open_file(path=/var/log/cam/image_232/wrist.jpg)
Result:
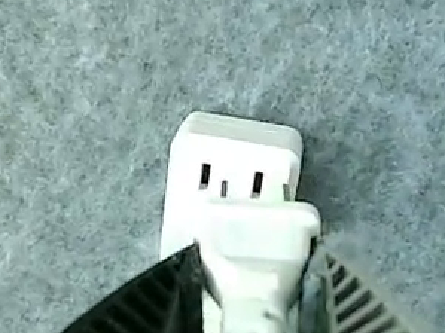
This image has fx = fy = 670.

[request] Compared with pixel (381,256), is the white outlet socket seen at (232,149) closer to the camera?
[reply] Yep.
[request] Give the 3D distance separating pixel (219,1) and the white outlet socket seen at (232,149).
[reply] They're about 3.8 cm apart.
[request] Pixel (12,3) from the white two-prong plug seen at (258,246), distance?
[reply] I get 8.9 cm.
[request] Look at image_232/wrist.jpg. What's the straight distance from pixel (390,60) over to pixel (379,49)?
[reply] Best guess: 0.4 cm.
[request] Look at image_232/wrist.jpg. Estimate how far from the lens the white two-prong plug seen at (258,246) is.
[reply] That's 12.8 cm.
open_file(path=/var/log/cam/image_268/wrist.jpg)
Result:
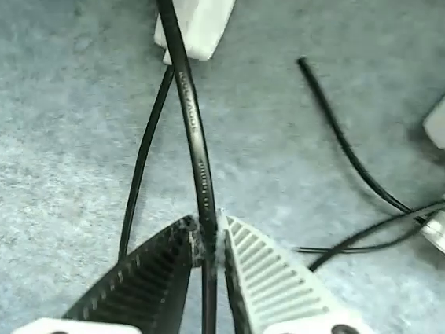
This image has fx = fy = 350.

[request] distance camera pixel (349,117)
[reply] The depth is 20.5 cm.
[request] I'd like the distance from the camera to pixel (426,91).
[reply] Approximately 20.6 cm.
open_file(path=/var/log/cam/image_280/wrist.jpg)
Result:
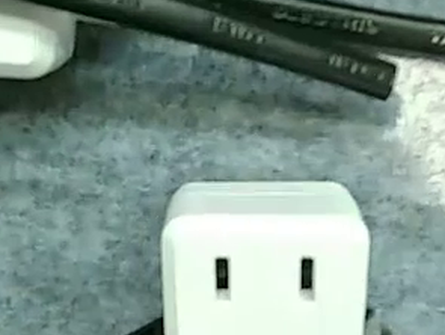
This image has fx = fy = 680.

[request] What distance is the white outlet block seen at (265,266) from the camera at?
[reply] I'd estimate 9.7 cm.
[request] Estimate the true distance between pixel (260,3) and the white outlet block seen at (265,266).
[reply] Straight line: 3.7 cm.
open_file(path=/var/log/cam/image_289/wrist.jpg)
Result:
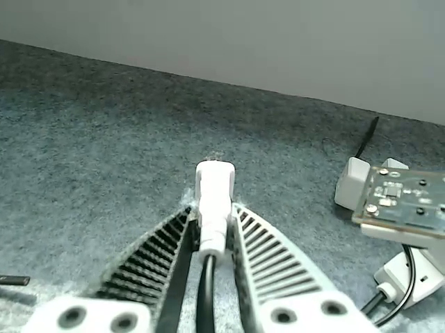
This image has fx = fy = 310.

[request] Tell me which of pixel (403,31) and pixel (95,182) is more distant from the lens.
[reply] Pixel (403,31) is further away.
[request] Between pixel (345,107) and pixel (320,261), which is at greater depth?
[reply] It's pixel (345,107).
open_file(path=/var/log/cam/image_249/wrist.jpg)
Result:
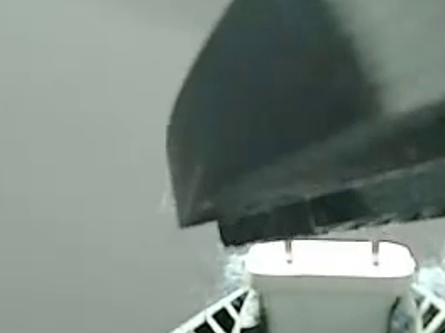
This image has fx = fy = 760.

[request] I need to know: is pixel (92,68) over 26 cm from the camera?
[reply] Yep.
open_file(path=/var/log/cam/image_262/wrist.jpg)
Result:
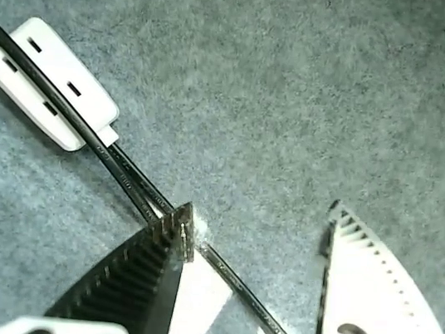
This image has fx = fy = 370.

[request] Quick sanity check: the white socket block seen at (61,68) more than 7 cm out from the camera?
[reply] Yep.
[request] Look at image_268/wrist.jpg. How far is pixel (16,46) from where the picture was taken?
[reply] 17.8 cm.
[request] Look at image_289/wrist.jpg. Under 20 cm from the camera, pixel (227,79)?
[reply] Nope.
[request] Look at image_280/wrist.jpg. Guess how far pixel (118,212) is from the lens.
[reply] The camera is 11.2 cm from pixel (118,212).
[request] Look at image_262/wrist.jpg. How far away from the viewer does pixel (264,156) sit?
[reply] It's 18.1 cm away.
